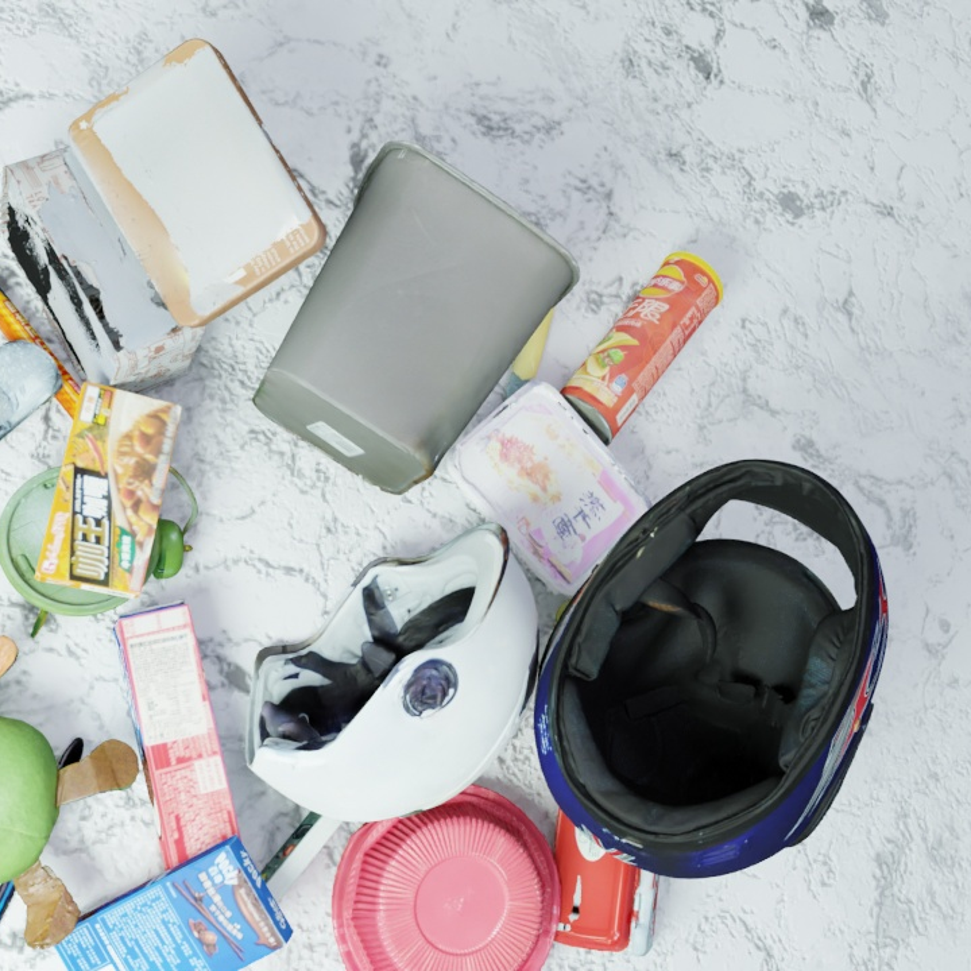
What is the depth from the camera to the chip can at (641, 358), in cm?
120.2
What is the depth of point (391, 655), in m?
0.882
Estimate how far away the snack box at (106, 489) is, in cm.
93.2
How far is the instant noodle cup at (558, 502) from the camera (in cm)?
112.6
